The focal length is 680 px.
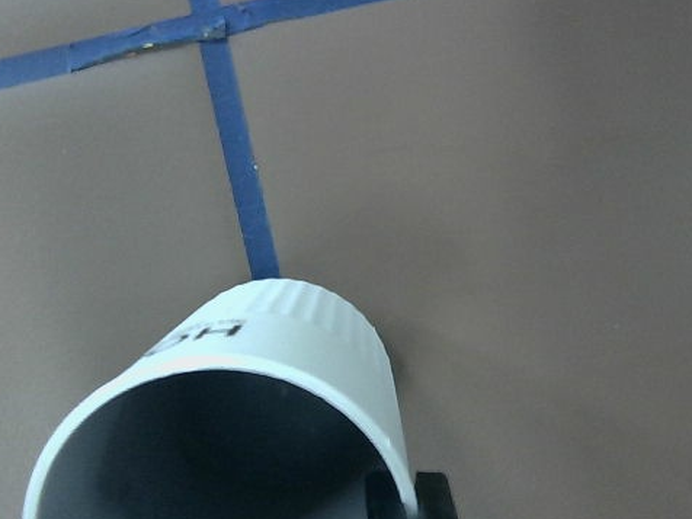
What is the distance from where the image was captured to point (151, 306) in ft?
0.79

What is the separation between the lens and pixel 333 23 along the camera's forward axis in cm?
23.6

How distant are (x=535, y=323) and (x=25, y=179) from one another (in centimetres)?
18.6

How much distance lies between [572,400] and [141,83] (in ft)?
0.62

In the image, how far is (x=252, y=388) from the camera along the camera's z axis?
0.24 meters

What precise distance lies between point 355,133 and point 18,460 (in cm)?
16.7

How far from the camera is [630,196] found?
24.1 cm

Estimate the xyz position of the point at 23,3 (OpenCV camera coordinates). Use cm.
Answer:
(-10.9, -8.7, 23.4)

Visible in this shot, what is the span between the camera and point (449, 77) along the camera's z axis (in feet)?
0.78

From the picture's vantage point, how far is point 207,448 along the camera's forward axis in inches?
9.16

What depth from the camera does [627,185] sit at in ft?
0.79

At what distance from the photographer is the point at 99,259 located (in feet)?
0.79

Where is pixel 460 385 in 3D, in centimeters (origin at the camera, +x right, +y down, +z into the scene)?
(4.1, 4.6, 24.3)

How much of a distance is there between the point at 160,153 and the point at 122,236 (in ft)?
0.10

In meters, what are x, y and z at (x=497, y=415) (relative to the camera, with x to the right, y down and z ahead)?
(0.055, 0.056, 0.244)

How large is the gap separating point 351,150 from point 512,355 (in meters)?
0.09

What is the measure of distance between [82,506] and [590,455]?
0.17 metres

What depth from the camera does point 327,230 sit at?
240 millimetres
